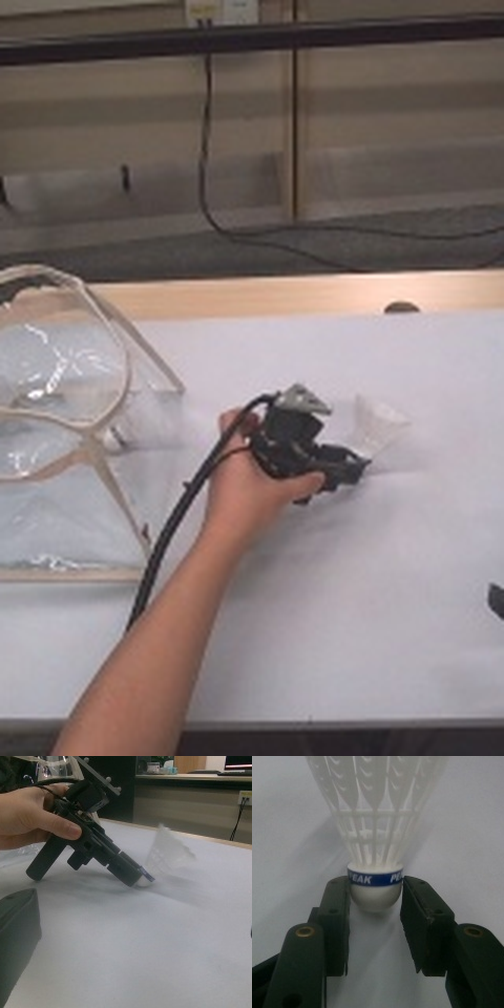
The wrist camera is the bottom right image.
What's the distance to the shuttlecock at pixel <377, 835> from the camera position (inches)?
The camera sees the shuttlecock at pixel <377, 835> at a depth of 3.6 inches.
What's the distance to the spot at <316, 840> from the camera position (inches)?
The camera sees the spot at <316, 840> at a depth of 5.0 inches.
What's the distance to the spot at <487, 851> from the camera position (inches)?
The camera sees the spot at <487, 851> at a depth of 6.8 inches.
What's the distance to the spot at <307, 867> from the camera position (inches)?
The camera sees the spot at <307, 867> at a depth of 4.6 inches.
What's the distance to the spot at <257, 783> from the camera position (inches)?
The camera sees the spot at <257, 783> at a depth of 5.3 inches.
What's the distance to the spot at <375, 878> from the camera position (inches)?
The camera sees the spot at <375, 878> at a depth of 3.6 inches.
